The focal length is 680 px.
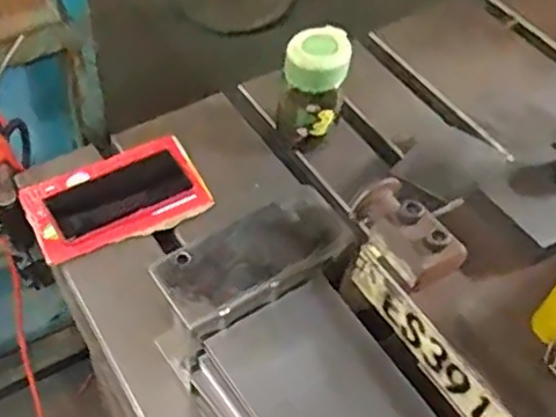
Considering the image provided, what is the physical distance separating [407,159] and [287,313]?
0.30 m

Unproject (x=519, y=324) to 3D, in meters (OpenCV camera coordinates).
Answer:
(0.184, 0.093, 0.566)

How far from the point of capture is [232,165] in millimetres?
881

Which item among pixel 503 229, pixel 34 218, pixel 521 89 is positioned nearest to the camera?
pixel 503 229

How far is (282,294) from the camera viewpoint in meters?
0.58

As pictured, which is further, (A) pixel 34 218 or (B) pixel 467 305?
(A) pixel 34 218

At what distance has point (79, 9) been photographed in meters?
0.98

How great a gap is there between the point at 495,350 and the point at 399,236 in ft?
0.37

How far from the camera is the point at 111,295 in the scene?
2.419ft

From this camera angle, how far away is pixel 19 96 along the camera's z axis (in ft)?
3.36

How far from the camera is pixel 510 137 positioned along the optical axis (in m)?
0.89

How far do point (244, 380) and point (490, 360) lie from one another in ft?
0.61

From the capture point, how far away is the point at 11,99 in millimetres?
1018

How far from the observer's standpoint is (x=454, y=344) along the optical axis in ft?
1.79

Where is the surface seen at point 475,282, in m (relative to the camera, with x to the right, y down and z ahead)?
(0.153, 0.061, 0.576)

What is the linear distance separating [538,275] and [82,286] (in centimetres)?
44.1

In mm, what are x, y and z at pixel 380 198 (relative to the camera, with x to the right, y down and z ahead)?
(79, -5, 579)

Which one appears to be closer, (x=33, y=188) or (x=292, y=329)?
(x=292, y=329)

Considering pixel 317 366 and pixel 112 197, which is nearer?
pixel 317 366

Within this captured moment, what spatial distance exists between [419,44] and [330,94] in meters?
0.27

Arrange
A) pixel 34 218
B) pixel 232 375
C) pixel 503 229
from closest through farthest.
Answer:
pixel 232 375 < pixel 503 229 < pixel 34 218

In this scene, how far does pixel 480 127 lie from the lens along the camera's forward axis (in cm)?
90.5

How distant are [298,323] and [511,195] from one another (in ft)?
0.68
